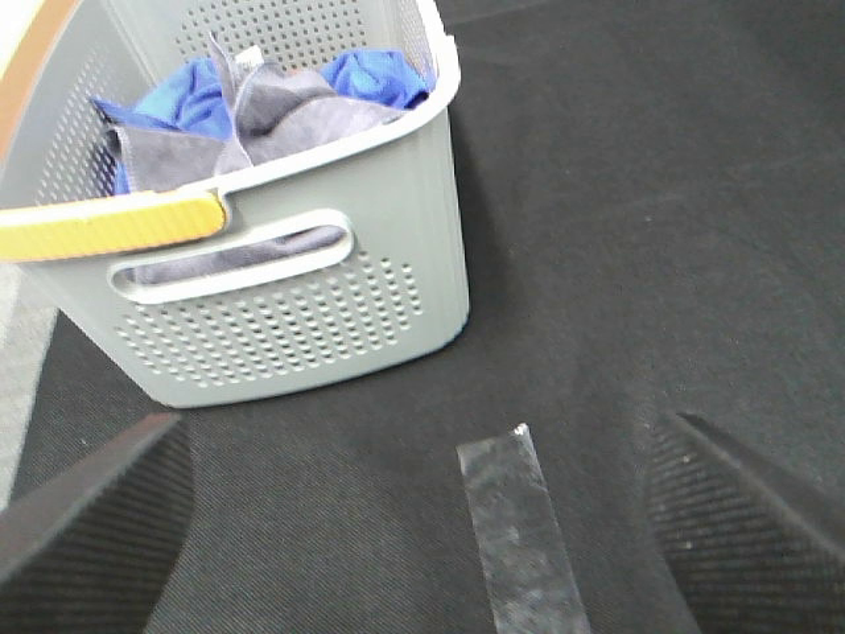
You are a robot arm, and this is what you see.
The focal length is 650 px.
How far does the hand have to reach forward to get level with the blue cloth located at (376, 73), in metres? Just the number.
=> 0.433
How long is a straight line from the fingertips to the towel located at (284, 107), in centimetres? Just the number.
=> 38.4
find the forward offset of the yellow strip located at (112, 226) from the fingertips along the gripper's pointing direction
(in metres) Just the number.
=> 0.180
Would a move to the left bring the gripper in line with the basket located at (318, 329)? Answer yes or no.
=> yes
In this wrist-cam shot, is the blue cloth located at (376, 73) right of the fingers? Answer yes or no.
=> no
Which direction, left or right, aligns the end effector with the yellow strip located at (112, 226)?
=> left
